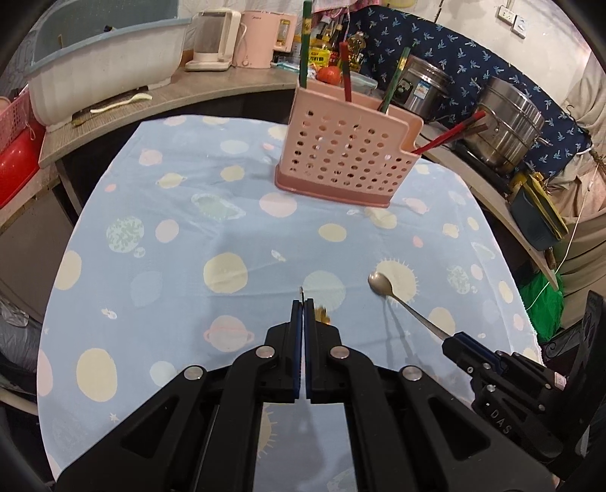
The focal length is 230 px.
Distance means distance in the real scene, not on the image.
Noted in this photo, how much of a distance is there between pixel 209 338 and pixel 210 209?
0.154 m

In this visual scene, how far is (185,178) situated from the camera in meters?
0.285

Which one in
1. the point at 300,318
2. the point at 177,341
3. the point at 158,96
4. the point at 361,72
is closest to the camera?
the point at 300,318

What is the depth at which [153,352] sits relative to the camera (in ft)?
0.523

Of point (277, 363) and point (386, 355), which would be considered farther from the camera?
point (386, 355)

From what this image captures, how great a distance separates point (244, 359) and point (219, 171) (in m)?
0.294

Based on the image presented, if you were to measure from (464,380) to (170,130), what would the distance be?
0.589m

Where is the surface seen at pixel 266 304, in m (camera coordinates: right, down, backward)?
(-0.035, 0.056, -0.218)

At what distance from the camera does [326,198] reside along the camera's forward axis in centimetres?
32.8

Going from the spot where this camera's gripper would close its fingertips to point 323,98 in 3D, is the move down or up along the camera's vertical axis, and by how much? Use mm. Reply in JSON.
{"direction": "up", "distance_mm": 193}

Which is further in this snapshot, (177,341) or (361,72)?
(361,72)

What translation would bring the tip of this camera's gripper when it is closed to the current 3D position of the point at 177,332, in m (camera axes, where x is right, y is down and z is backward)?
(-0.113, 0.044, -0.047)

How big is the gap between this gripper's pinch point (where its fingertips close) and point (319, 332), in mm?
36

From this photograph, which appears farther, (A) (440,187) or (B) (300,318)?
(A) (440,187)

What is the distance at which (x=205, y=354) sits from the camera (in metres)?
0.174

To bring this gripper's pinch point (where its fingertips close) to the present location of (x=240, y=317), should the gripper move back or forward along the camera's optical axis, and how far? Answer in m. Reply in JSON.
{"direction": "forward", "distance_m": 0.074}

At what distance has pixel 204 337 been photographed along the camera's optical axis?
18.3 centimetres

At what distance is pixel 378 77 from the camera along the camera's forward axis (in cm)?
101.6

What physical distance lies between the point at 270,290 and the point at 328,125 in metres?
0.194

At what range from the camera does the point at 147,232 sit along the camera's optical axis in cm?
22.5

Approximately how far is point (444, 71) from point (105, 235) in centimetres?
135.9

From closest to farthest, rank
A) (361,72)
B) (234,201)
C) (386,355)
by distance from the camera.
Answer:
1. (386,355)
2. (234,201)
3. (361,72)

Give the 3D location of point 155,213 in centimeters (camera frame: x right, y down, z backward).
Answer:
(-17.9, -3.9, -24.1)

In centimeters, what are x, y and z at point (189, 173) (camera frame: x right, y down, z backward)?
(-16.2, -10.3, -29.2)

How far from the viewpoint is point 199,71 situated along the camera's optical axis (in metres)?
0.505

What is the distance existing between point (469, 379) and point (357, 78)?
0.972m

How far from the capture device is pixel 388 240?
311mm
